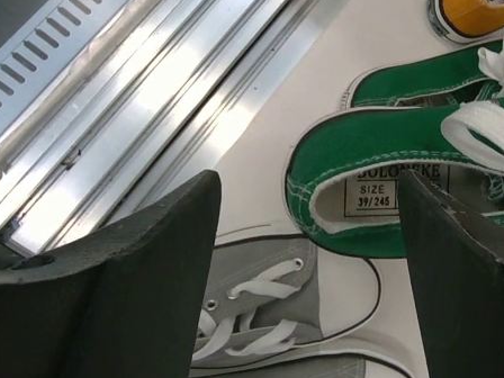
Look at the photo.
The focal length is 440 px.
Prompt: For someone standing opposite the camera and facing it, is the grey shoe at <281, 295> to their left or right of the green shoe at <502, 68>?
A: left
B: right
Response: B

Prompt: From the middle of the image, which direction, left or right, should a sideways sweep go so that it reaches the border having never met the white toe cap at <349, 284>?
A: right
B: left
Response: B

Prompt: If the photo were cut along a vertical line running between the white toe cap at <349, 284> and the green shoe at <502, 68>, which piece would hold the white toe cap at <349, 284>, the right or left one?
A: right
B: left
Response: B

